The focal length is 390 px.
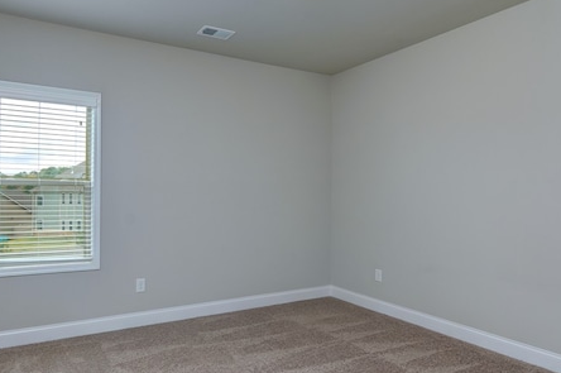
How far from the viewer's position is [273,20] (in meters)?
3.35

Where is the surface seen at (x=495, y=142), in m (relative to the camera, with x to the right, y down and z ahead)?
(1.73, -0.35, 3.37)

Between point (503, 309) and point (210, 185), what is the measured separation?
281cm

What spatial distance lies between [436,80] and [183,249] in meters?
2.91

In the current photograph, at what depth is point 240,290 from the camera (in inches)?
167

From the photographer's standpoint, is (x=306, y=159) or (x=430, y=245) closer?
(x=430, y=245)

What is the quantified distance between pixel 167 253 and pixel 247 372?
1.51 metres

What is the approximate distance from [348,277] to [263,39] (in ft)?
9.21

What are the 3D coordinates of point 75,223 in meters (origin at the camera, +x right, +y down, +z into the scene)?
(-1.84, 0.33, 3.33)

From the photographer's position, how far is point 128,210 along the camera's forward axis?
3.56 meters

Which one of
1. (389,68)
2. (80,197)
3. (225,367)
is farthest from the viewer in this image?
(389,68)

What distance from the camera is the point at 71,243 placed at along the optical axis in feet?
10.8

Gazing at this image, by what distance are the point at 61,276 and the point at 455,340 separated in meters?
3.46

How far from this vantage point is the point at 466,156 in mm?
3578

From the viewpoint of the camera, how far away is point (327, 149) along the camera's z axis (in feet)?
16.2

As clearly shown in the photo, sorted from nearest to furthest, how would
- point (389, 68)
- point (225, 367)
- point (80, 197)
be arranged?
point (225, 367) → point (80, 197) → point (389, 68)

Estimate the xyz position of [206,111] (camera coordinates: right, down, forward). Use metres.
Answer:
(-0.78, -0.77, 4.05)

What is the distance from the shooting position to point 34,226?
314 cm

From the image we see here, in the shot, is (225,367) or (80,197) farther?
(80,197)

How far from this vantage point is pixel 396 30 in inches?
143

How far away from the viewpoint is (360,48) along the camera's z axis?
406 centimetres

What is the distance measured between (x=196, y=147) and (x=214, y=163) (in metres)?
0.26

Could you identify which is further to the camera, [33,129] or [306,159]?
[306,159]
